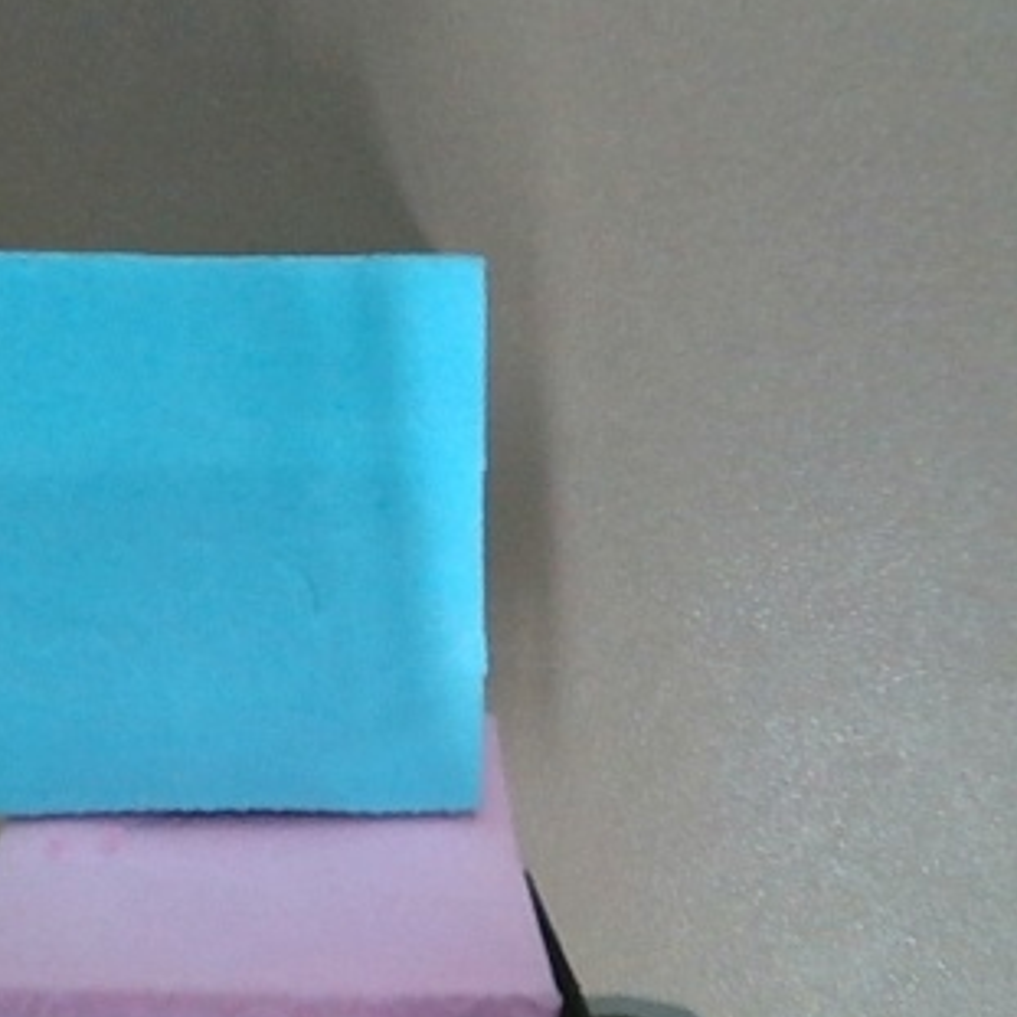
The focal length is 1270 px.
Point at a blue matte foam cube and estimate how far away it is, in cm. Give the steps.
Location: (204, 465)
Edge pixels: (204, 259), (204, 809)
Span in pixels = 809 − 259 = 550 px
Physical span ≈ 5.9 cm
Distance from the camera = focal length × physical span ÷ span in pixels = 1270 × 5.9 ÷ 550 = 13.6 cm
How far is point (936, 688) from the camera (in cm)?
18.8
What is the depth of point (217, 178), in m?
0.19
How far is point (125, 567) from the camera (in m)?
0.14
